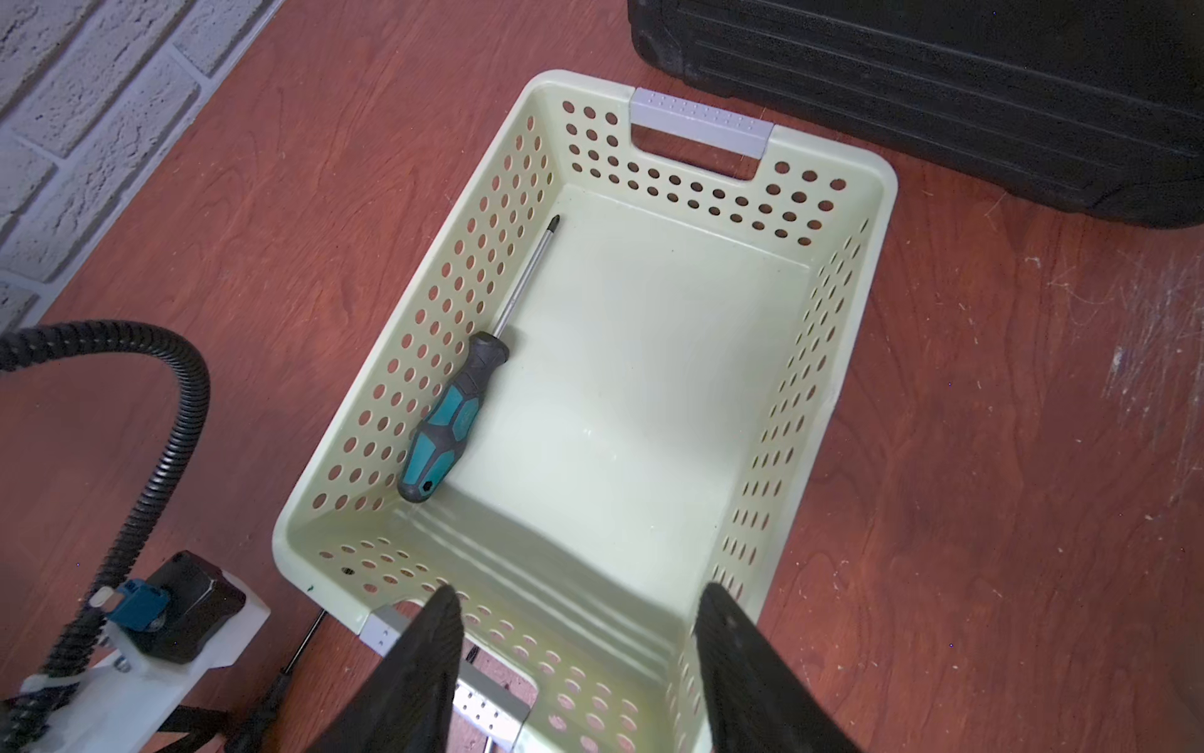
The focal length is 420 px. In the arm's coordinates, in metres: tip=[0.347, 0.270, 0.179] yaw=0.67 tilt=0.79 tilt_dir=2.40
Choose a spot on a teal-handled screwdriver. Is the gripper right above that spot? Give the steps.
Teal-handled screwdriver: pixel (449, 424)
Going straight down, the gripper lands at: (630, 556)
Error right in the picture ≈ -0.108 m
Error up in the picture ≈ 0.069 m
Picture right, in the arm's axes = (cos(yaw), sin(yaw)) = (cos(0.67), sin(0.67)) = (0.784, 0.621)
Picture up, in the arm's axes = (-sin(yaw), cos(yaw)) = (-0.621, 0.784)
Move = error right * picture right + error up * picture up = -0.108 * (0.784, 0.621) + 0.069 * (-0.621, 0.784) = (-0.128, -0.013) m
Target = tip + move = (0.347, 0.270) + (-0.128, -0.013) = (0.219, 0.257) m
Length of the move = sqrt((-0.128)^2 + (-0.013)^2) = 0.129 m
Lined up (within 0.02 m)? 0.129 >= 0.02, so no
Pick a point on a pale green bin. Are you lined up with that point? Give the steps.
Pale green bin: pixel (886, 176)
Going straight down, the gripper lands at: (630, 556)
Error right in the picture ≈ 0.132 m
Error up in the picture ≈ 0.170 m
Picture right, in the arm's axes = (cos(yaw), sin(yaw)) = (cos(0.67), sin(0.67)) = (0.784, 0.621)
Picture up, in the arm's axes = (-sin(yaw), cos(yaw)) = (-0.621, 0.784)
Move = error right * picture right + error up * picture up = 0.132 * (0.784, 0.621) + 0.170 * (-0.621, 0.784) = (-0.002, 0.215) m
Target = tip + move = (0.347, 0.270) + (-0.002, 0.215) = (0.345, 0.485) m
Length of the move = sqrt((-0.002)^2 + 0.215^2) = 0.215 m
Lined up (within 0.02 m)? 0.215 >= 0.02, so no
